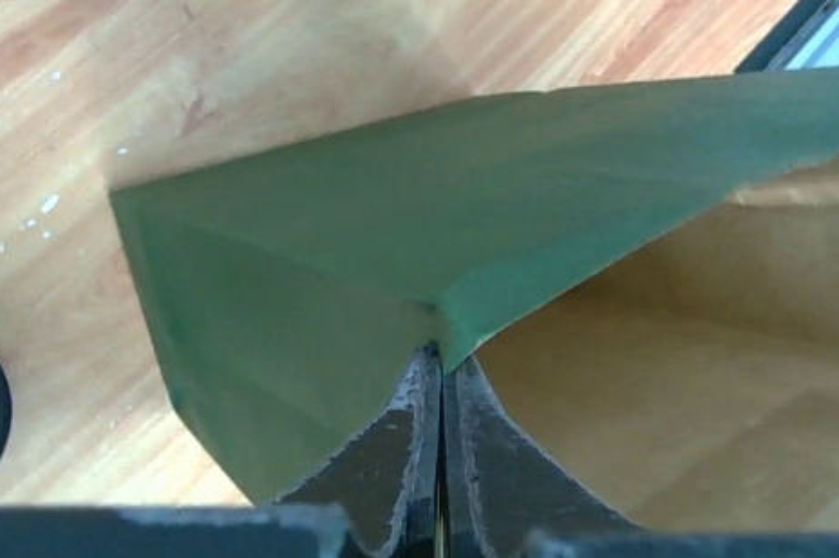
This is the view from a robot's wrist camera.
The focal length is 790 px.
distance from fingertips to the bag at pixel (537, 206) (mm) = 51
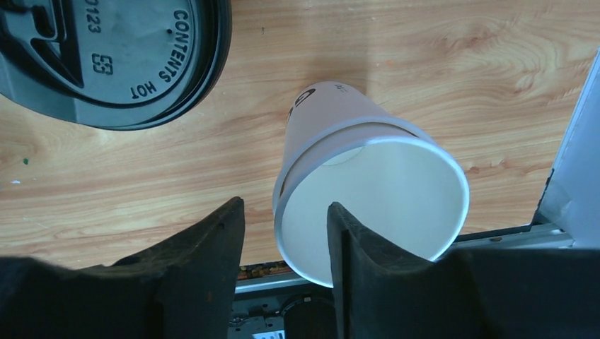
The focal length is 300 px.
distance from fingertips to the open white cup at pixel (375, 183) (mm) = 79
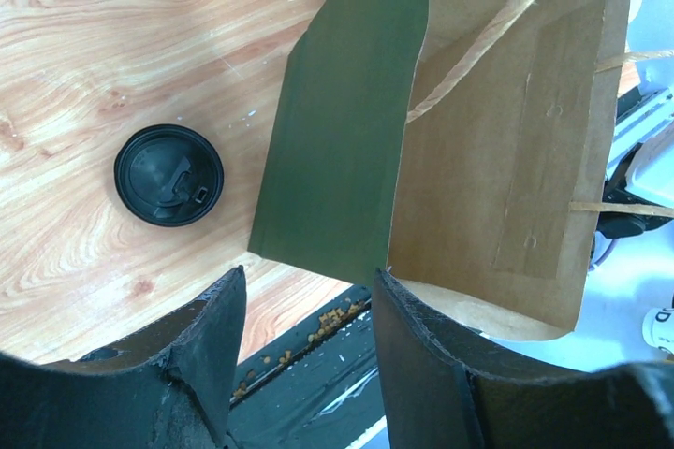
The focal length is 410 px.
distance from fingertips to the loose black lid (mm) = 262
